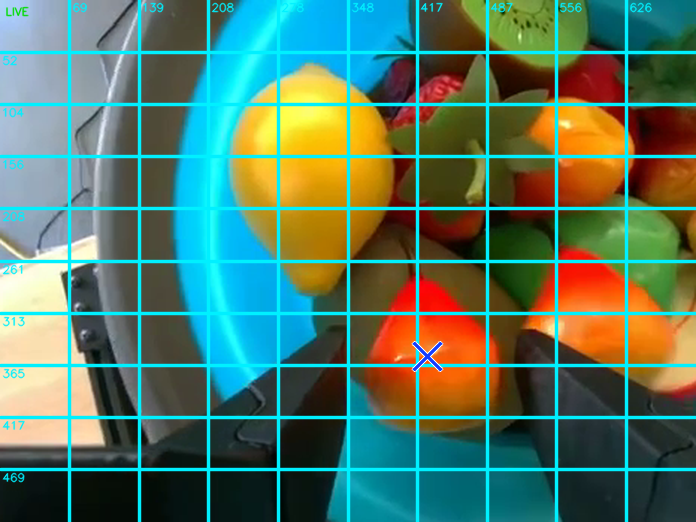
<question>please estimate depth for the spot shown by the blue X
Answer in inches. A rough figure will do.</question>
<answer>4in.</answer>
